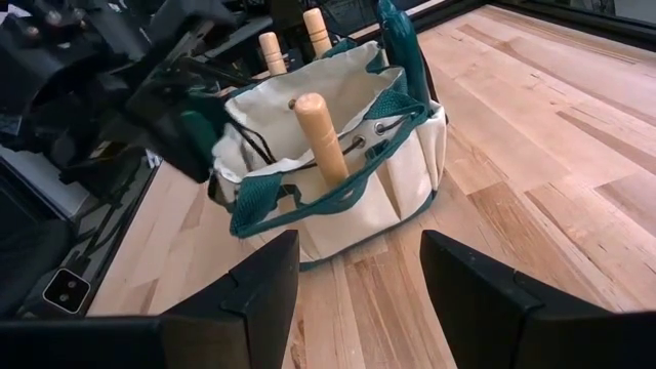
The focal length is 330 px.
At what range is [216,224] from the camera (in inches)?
16.99

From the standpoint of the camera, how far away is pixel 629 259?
0.745 feet

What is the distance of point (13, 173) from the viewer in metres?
2.512

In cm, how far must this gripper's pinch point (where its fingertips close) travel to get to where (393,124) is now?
13.2

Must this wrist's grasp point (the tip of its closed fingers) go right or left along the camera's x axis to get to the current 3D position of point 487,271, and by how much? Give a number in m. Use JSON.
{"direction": "right", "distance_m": 0.024}

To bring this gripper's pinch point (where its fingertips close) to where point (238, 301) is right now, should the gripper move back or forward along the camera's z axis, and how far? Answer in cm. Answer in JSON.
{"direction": "back", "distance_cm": 4.8}

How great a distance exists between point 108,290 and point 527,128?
0.536m

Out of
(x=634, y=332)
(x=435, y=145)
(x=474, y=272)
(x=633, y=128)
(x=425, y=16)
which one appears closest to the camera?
(x=634, y=332)

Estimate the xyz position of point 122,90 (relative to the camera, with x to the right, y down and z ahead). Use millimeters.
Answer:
(-152, -68, 234)

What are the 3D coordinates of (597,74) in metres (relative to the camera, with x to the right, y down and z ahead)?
(0.310, -0.131, 0.387)

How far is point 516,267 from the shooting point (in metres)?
0.252

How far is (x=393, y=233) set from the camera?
1.049ft

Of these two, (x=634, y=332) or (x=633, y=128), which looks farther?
(x=633, y=128)

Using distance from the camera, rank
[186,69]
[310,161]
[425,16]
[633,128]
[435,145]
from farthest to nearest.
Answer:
[425,16] → [633,128] → [435,145] → [186,69] → [310,161]

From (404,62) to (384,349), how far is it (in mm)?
213

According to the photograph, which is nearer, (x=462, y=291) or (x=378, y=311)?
(x=462, y=291)

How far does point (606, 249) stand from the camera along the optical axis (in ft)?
0.780

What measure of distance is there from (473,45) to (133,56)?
0.521 m

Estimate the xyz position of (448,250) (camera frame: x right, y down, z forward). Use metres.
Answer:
(0.030, 0.017, 0.086)

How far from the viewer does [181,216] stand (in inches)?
18.80

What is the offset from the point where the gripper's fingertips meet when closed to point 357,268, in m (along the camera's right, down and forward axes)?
(0.010, 0.058, 0.195)

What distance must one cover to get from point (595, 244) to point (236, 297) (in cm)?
28.0

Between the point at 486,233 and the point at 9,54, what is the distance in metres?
0.349

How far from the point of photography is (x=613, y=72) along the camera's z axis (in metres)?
0.378

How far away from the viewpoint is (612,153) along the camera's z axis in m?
0.297

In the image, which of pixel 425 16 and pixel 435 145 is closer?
pixel 435 145

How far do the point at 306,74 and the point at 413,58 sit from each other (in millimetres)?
115
